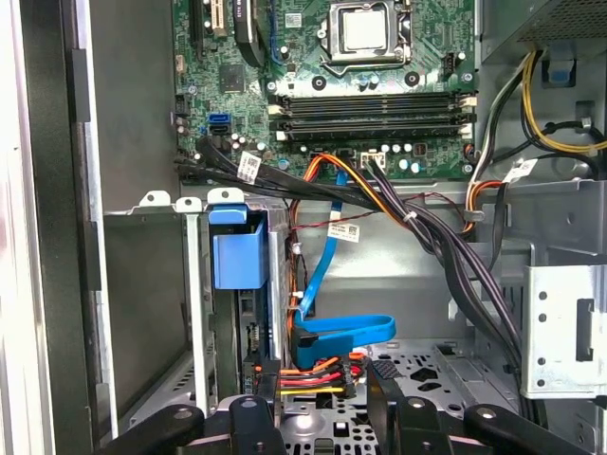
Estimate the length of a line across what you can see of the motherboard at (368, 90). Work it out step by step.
Physical size ≈ 24.6 cm
Endpoints: (175, 90), (474, 90)
Size in the image = 474 − 175 = 299 px
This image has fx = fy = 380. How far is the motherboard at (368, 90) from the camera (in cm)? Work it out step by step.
Distance from the camera = focal length × physical size ÷ size in the image = 380 × 24.6 ÷ 299 = 31.3 cm
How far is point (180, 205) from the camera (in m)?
0.18
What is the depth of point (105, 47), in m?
0.21
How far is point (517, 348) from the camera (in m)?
0.20
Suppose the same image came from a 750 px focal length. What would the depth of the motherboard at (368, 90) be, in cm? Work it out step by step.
Distance from the camera = focal length × physical size ÷ size in the image = 750 × 24.6 ÷ 299 = 61.7 cm
